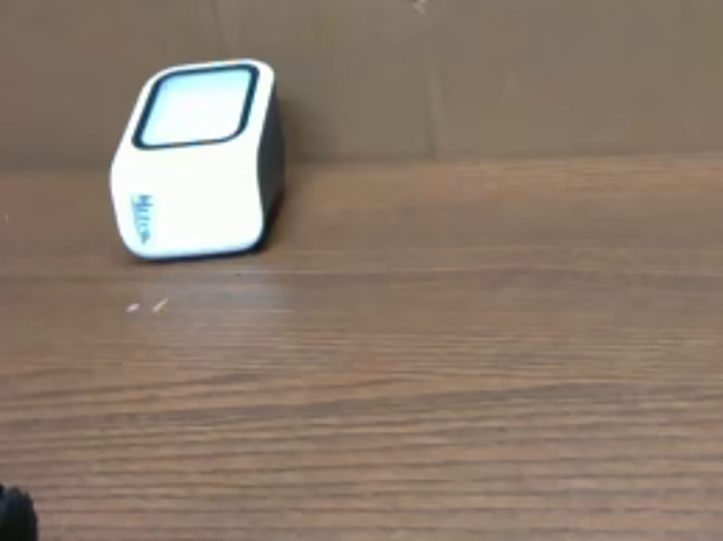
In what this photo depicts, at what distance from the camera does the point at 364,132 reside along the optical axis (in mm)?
660

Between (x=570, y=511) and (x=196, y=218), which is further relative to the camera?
(x=196, y=218)

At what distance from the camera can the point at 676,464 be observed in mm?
350

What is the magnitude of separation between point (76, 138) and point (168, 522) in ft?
1.481

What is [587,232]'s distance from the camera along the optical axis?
0.524m

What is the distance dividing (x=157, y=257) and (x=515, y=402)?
26.2 cm

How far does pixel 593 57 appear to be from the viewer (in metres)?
0.578

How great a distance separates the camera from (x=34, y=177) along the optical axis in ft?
2.459

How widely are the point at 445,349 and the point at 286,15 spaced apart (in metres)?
0.303

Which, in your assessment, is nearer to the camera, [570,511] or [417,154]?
[570,511]

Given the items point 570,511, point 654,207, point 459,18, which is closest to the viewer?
point 570,511

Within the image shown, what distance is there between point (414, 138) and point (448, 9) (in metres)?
0.099

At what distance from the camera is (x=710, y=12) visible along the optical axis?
21.22 inches

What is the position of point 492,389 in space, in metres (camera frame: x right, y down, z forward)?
(0.061, 0.053, 0.411)

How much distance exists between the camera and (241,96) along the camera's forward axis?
1.913ft

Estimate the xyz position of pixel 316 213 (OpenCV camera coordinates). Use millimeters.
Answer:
(-27, -39, 607)

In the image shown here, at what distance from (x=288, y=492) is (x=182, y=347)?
0.445 feet

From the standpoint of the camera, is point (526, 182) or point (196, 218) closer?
point (196, 218)

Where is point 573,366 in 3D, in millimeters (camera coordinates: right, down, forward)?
(99, 44, 415)

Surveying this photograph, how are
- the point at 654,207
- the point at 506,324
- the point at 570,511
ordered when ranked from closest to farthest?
the point at 570,511, the point at 506,324, the point at 654,207

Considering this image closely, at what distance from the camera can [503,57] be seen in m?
0.598

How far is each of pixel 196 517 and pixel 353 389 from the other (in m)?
0.092

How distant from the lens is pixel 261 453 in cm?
40.2
